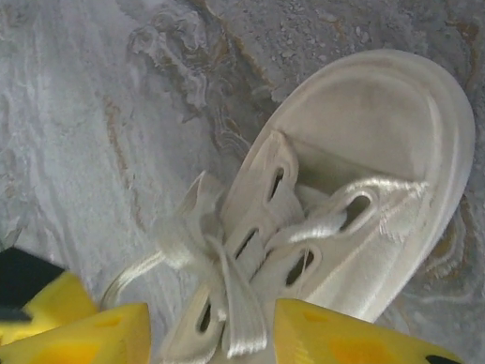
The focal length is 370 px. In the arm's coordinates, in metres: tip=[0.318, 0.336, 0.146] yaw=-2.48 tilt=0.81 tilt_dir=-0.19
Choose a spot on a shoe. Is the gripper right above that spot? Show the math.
Shoe: pixel (343, 195)
Going straight down, the gripper lands at: (306, 283)
Gap right in the picture ≈ 0.017 m
Gap up in the picture ≈ 0.035 m
Picture right, in the arm's axes = (cos(yaw), sin(yaw)) = (cos(-2.48), sin(-2.48)) = (-0.789, -0.614)
Picture up, in the arm's axes = (-sin(yaw), cos(yaw)) = (0.614, -0.789)
Move = gap right × picture right + gap up × picture up = 0.017 × (-0.789, -0.614) + 0.035 × (0.614, -0.789) = (0.008, -0.038) m
Goal = tip + move = (0.318, 0.336) + (0.008, -0.038) = (0.326, 0.298) m
Distance to move = √(0.008² + (-0.038)²) = 0.039 m
Lined up (within 0.02 m)? 0.039 ≥ 0.02, so no
